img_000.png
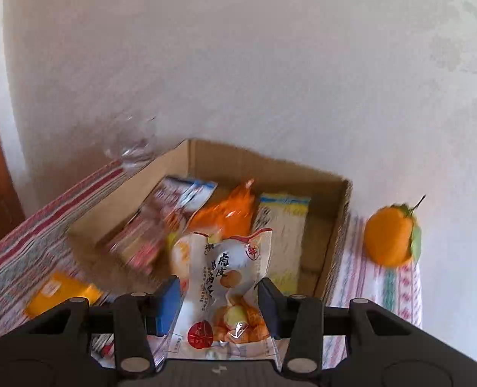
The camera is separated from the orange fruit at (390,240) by 316 millimetres.
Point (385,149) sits 361 millimetres from the camera.
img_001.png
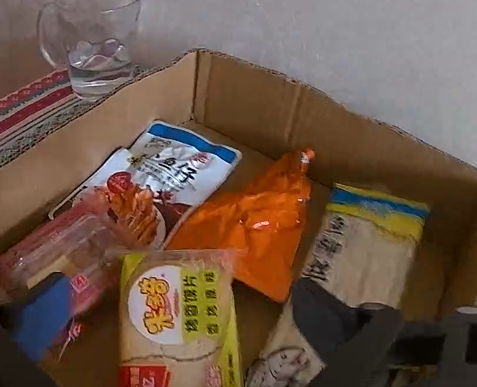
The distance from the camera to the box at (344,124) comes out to 299 millimetres.
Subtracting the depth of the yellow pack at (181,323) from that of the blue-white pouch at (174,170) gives 84 millimetres.
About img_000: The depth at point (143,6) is 385 millimetres.
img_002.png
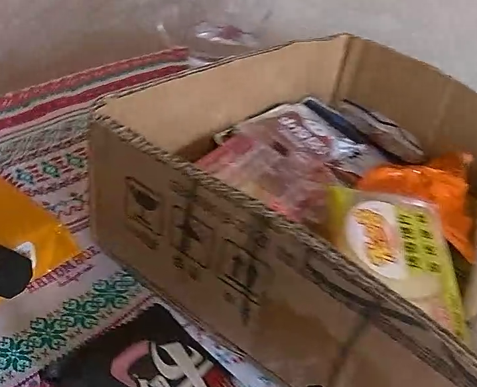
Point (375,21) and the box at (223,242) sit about 303 millimetres from each other.
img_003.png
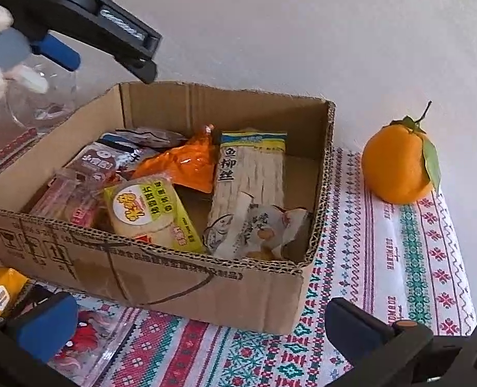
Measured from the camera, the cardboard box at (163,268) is 217 millimetres away.
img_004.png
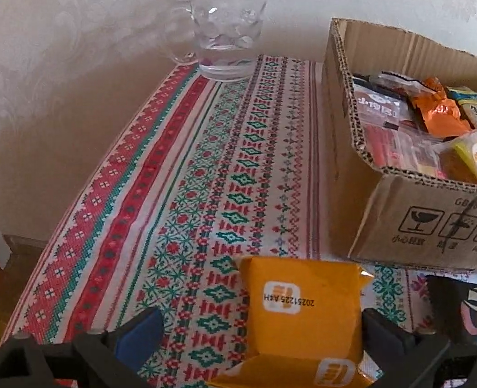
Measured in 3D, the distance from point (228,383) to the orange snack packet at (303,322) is 40 millimetres.
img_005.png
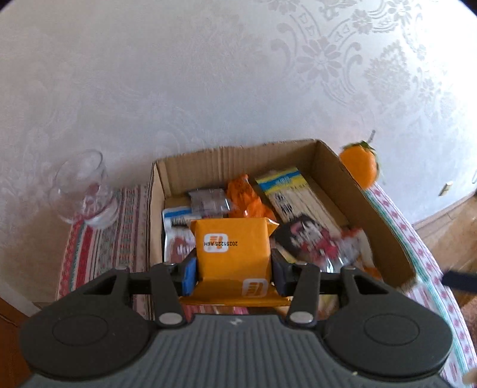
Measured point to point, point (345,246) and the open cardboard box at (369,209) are 57 millimetres apart.
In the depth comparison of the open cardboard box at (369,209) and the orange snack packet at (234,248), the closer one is the orange snack packet.
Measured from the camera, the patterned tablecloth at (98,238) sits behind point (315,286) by 197 millimetres.
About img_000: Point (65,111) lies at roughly 579 millimetres from the camera.
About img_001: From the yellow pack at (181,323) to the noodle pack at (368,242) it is 128 millimetres.
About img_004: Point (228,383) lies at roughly 119 millimetres from the camera.
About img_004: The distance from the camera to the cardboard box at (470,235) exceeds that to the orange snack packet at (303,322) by 33 millimetres.
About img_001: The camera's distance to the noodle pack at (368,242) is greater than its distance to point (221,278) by 49 millimetres.
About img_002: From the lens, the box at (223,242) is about 169 millimetres away.
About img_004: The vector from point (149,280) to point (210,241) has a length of 40 millimetres.
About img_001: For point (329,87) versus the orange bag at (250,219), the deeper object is point (329,87).
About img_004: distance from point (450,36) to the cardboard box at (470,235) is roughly 310 millimetres
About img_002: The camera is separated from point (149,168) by 177 millimetres.
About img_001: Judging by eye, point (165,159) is 290 millimetres from the camera.
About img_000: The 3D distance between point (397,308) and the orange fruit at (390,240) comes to 86 millimetres.
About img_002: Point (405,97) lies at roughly 353 millimetres from the camera.
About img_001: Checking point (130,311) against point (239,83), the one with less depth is point (130,311).
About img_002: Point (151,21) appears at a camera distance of 529 millimetres.
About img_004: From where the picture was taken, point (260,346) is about 110 millimetres away.
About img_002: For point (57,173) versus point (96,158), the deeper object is point (57,173).
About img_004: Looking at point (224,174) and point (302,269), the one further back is point (224,174).
